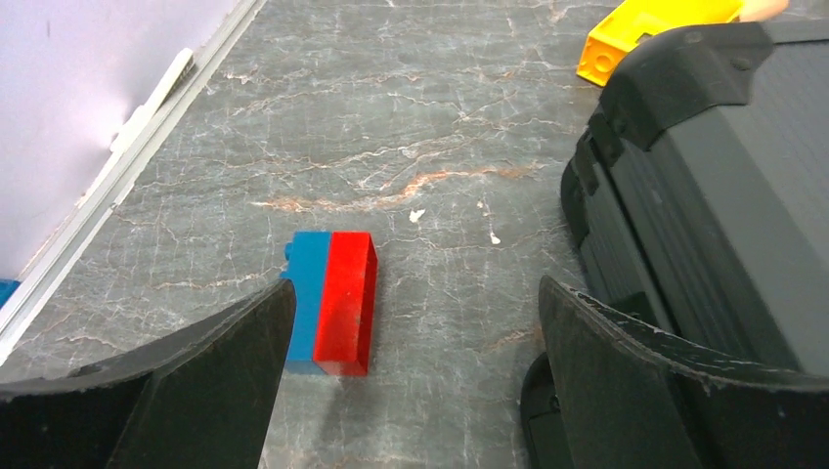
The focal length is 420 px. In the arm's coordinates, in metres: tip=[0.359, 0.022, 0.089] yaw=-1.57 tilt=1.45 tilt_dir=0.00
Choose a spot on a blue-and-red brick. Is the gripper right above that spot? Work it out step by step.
Blue-and-red brick: pixel (332, 298)
Going straight down, the gripper lands at: (423, 350)
Error right in the image ≈ -0.039 m
Error up in the image ≈ 0.014 m
Image right, in the arm's axes = (cos(yaw), sin(yaw)) = (cos(-1.57), sin(-1.57)) = (0.001, -1.000)
Image up, in the arm's axes = (-sin(yaw), cos(yaw)) = (1.000, 0.001)
Move = error right · image right + error up · image up = -0.039 · (0.001, -1.000) + 0.014 · (1.000, 0.001) = (0.014, 0.039) m
New position = tip + move = (0.359, 0.022) + (0.014, 0.039) = (0.373, 0.061) m
Distance to move = √(0.014² + 0.039²) = 0.041 m
Lined up (within 0.02 m)? 0.041 ≥ 0.02, so no
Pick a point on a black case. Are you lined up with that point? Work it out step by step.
Black case: pixel (723, 195)
Going straight down, the gripper lands at: (423, 350)
Error right in the image ≈ 0.093 m
Error up in the image ≈ 0.011 m
Image right, in the arm's axes = (cos(yaw), sin(yaw)) = (cos(-1.57), sin(-1.57)) = (0.001, -1.000)
Image up, in the arm's axes = (-sin(yaw), cos(yaw)) = (1.000, 0.001)
Move = error right · image right + error up · image up = 0.093 · (0.001, -1.000) + 0.011 · (1.000, 0.001) = (0.011, -0.093) m
New position = tip + move = (0.359, 0.022) + (0.011, -0.093) = (0.370, -0.071) m
Distance to move = √(0.011² + (-0.093)²) = 0.094 m
Lined up (within 0.02 m)? 0.094 ≥ 0.02, so no
